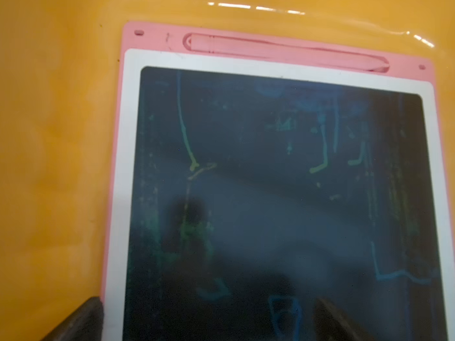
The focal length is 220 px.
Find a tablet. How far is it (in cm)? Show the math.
Location: (278, 201)
Edge pixels: (109, 204), (447, 204)
Span in pixels = 447 - 109 = 338 px
Actual span ~ 18.6 cm
Distance from the camera = focal length * actual span / span in pixels = 220 * 18.6 / 338 = 12.1 cm
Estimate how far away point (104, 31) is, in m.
0.113
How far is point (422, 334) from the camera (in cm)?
11.8
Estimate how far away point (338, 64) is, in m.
0.125
